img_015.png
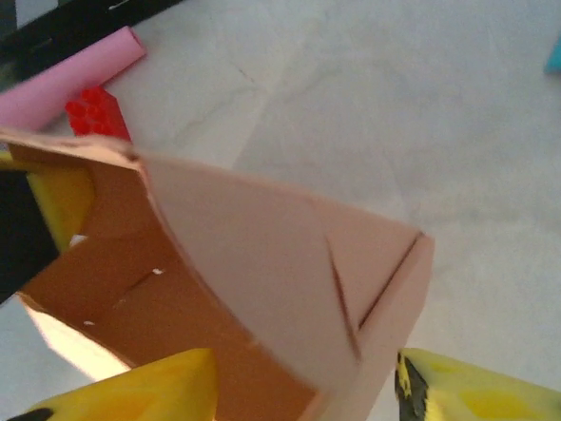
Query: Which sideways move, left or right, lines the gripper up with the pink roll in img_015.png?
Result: left
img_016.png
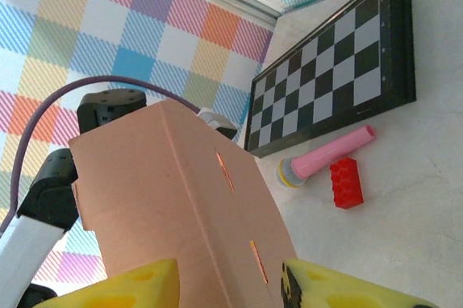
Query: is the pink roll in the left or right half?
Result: right
